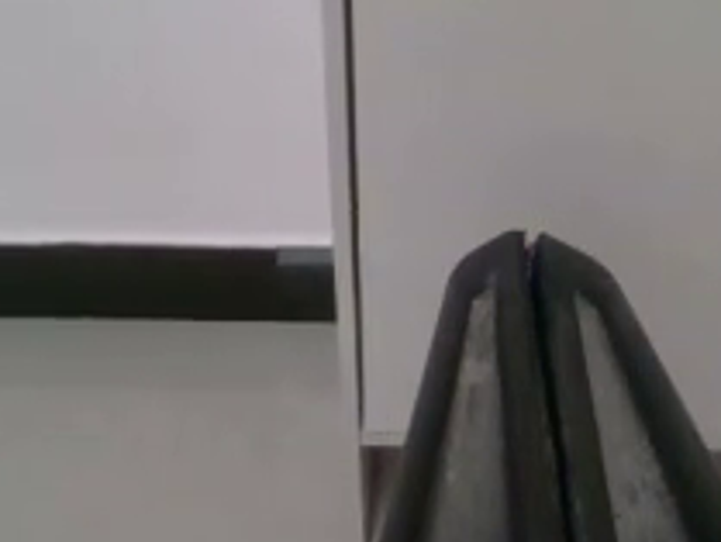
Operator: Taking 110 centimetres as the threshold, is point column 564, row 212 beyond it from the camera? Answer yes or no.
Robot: no
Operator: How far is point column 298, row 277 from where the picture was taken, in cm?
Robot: 98.3 centimetres
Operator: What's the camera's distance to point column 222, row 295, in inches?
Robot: 39.1 inches
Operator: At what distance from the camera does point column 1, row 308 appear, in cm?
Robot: 101.4 centimetres
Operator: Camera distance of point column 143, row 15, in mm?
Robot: 865 millimetres
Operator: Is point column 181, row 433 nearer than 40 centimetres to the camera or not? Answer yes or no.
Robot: no
